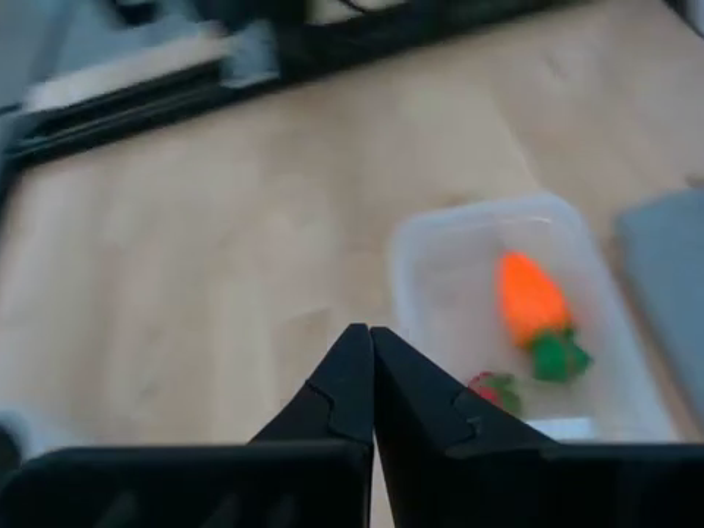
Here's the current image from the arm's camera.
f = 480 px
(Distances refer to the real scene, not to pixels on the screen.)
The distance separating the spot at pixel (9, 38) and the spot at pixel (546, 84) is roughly 3312 mm.
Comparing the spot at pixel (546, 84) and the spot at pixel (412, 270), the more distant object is the spot at pixel (546, 84).
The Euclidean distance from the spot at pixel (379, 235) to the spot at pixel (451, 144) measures 112 mm.
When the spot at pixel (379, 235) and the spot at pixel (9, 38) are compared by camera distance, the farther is the spot at pixel (9, 38).
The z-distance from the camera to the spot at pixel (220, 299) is 386 mm.
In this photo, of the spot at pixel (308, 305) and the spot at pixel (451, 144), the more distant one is the spot at pixel (451, 144).
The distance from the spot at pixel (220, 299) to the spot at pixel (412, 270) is 157 mm.
